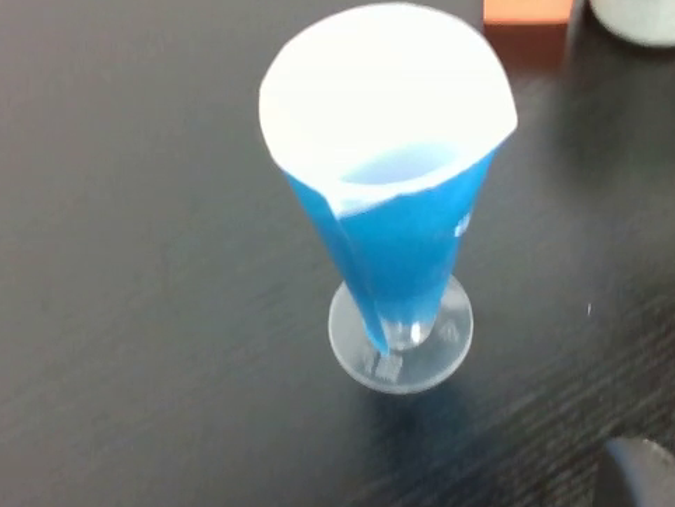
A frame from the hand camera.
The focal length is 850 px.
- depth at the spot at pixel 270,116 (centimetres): 20.0
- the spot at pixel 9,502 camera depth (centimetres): 29.1
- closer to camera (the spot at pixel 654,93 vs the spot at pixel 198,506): spot at pixel 198,506
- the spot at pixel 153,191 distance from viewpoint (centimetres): 35.6
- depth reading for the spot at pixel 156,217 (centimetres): 34.9
